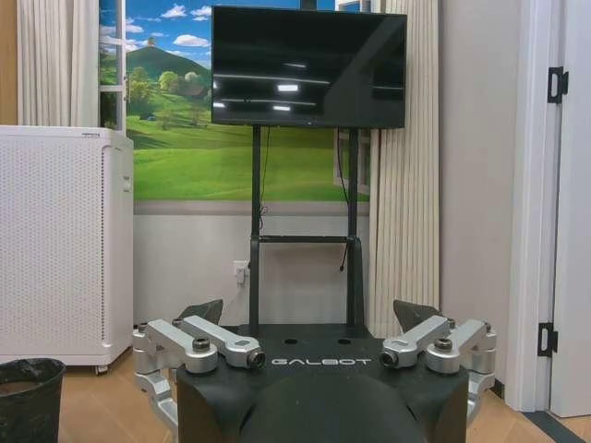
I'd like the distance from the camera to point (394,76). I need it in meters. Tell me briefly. 1.81 meters, roughly.
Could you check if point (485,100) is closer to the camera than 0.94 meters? no
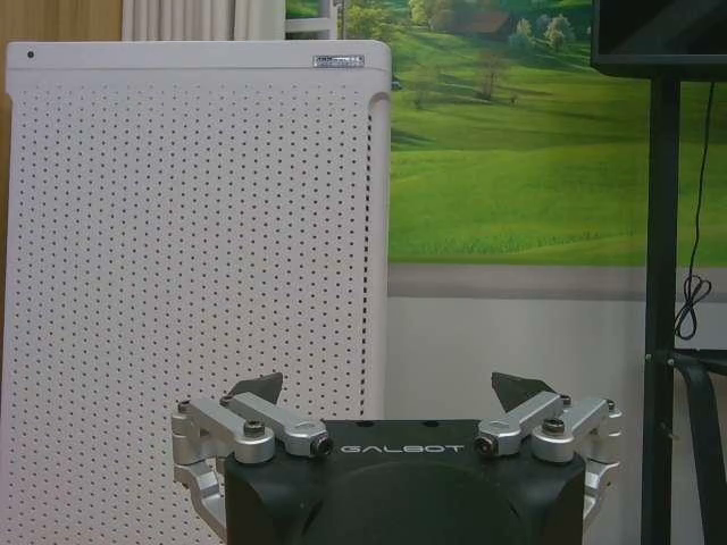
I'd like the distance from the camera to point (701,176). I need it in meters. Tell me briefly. 1.07 meters, roughly.
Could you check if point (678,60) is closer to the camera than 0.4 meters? no
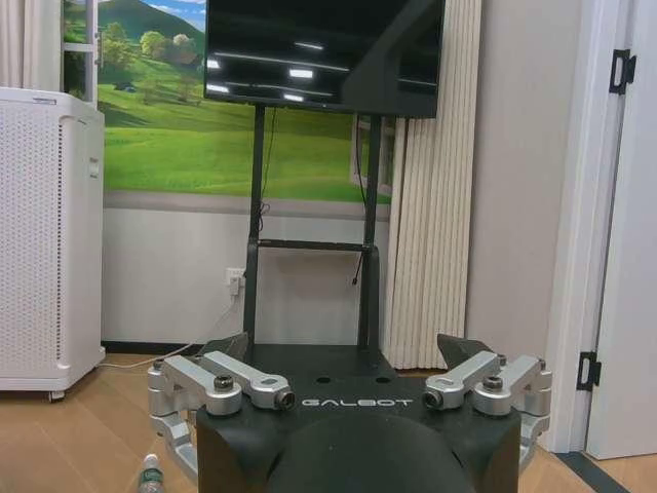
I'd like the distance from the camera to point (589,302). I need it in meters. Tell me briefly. 1.25 meters, roughly.
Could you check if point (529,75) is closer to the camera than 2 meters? yes
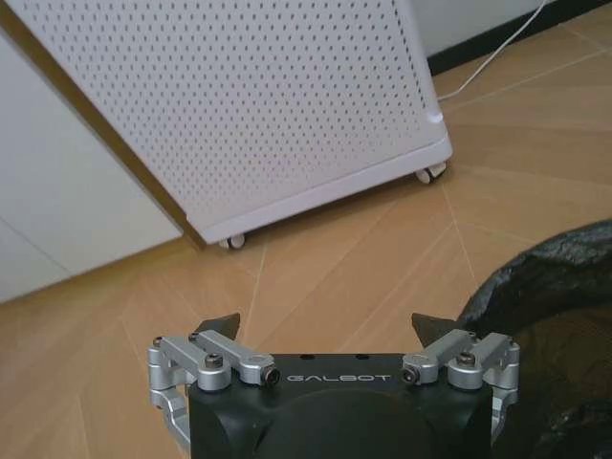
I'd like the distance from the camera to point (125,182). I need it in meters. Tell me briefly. 0.82 meters, roughly.
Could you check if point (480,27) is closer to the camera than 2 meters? yes
